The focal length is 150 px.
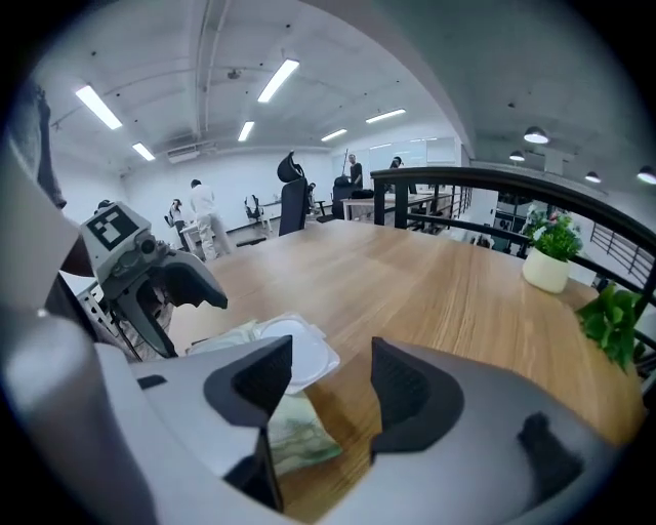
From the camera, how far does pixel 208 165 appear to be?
3897 millimetres

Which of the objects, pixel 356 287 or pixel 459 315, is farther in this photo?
pixel 356 287

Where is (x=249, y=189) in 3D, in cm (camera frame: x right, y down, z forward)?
(-298.1, -265.2, 495.4)

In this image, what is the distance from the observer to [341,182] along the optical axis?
8.812 ft

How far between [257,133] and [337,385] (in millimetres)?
6825

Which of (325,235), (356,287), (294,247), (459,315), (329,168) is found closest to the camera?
(459,315)

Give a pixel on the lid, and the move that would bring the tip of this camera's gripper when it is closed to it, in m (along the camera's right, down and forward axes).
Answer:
(296,354), offset (-0.026, 0.036, 0.027)

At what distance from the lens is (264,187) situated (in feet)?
17.079

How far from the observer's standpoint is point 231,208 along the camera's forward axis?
479.6 cm

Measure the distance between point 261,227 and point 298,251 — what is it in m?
5.595

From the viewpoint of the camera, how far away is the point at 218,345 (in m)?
0.131

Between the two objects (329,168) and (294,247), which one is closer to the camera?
(294,247)

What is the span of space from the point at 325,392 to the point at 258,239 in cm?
128.0

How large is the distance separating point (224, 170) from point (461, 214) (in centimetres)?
776.5

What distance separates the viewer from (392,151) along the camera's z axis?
424.0 centimetres

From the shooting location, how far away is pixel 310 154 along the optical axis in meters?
5.516

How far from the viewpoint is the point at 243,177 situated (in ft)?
15.438

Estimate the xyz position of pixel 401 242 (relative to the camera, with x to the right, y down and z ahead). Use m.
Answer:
(0.233, -0.065, 0.490)

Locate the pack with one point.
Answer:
(300, 440)
